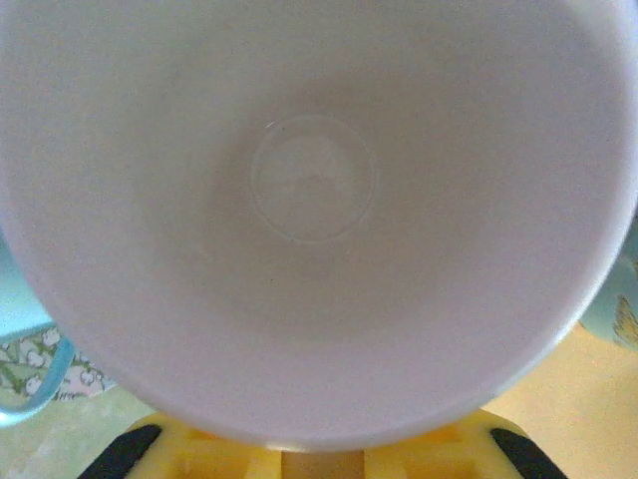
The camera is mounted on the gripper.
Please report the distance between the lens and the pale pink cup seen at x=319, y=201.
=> 0.143 meters
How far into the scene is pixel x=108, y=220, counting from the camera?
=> 0.066 meters
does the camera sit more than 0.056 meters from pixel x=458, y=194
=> yes
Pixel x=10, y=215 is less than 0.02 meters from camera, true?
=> no
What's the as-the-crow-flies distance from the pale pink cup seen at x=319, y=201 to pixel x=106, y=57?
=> 0.088 meters
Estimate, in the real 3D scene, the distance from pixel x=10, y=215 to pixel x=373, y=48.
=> 0.083 meters
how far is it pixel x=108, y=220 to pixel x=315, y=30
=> 0.065 meters
